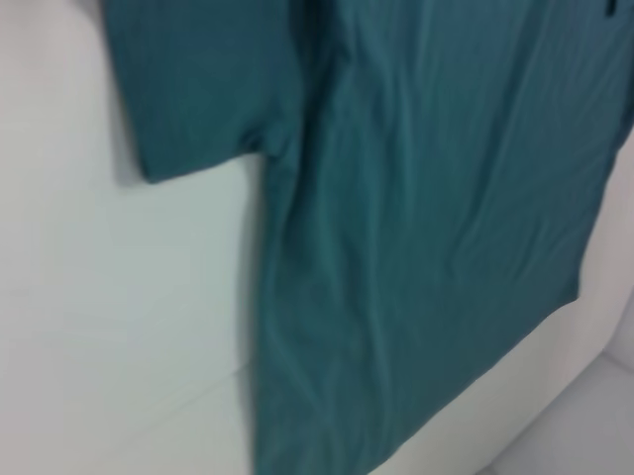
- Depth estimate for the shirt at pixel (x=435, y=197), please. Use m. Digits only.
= 0.455
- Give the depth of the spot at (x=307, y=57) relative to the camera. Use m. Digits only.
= 0.296
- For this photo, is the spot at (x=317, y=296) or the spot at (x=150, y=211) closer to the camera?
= spot at (x=150, y=211)
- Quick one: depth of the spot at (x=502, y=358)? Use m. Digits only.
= 0.778
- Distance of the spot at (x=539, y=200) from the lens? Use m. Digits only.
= 0.599
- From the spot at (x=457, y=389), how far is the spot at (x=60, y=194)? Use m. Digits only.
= 0.572
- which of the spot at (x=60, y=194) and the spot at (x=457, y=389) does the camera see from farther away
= spot at (x=457, y=389)
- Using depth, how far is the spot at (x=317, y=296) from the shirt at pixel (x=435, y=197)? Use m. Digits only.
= 0.123
